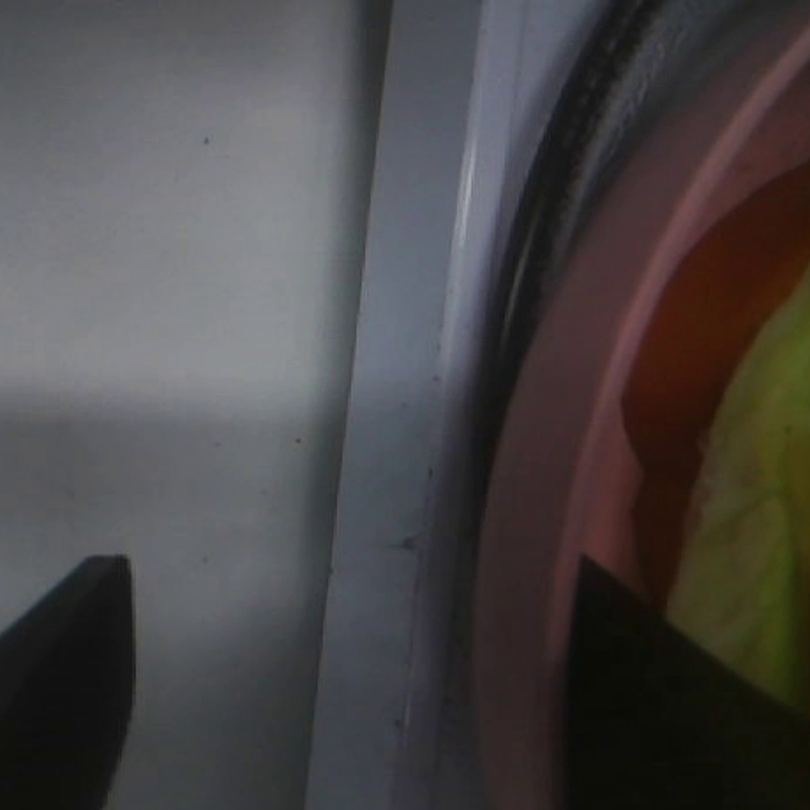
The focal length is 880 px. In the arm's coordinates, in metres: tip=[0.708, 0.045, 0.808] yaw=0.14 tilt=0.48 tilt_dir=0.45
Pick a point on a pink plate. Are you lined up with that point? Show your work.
Pink plate: pixel (553, 532)
Where the gripper would land: (182, 483)
Error right in the picture ≈ 0.024 m
Error up in the picture ≈ 0.014 m (measured in the arm's xy plane; from this camera angle, the point appears below the landing spot)
Picture right, in the arm's axes = (cos(yaw), sin(yaw)) = (cos(0.14), sin(0.14)) = (0.990, 0.140)
Picture up, in the arm's axes = (-sin(yaw), cos(yaw)) = (-0.140, 0.990)
Move = error right * picture right + error up * picture up = 0.024 * (0.990, 0.140) + 0.014 * (-0.140, 0.990) = (0.022, 0.017) m
Goal = tip + move = (0.708, 0.045) + (0.022, 0.017) = (0.730, 0.062) m
Distance to move = sqrt(0.022^2 + 0.017^2) = 0.028 m
Lined up (within 0.02 m)? 0.028 >= 0.02, so no
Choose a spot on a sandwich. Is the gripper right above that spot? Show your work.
Sandwich: pixel (773, 532)
Where the gripper would land: (182, 483)
Error right in the picture ≈ 0.068 m
Error up in the picture ≈ 0.006 m (measured in the arm's xy plane; from this camera angle, the point appears below the landing spot)
Picture right, in the arm's axes = (cos(yaw), sin(yaw)) = (cos(0.14), sin(0.14)) = (0.990, 0.140)
Picture up, in the arm's axes = (-sin(yaw), cos(yaw)) = (-0.140, 0.990)
Move = error right * picture right + error up * picture up = 0.068 * (0.990, 0.140) + 0.006 * (-0.140, 0.990) = (0.066, 0.015) m
Goal = tip + move = (0.708, 0.045) + (0.066, 0.015) = (0.774, 0.060) m
Distance to move = sqrt(0.066^2 + 0.015^2) = 0.068 m
Lined up (within 0.02 m)? 0.068 >= 0.02, so no
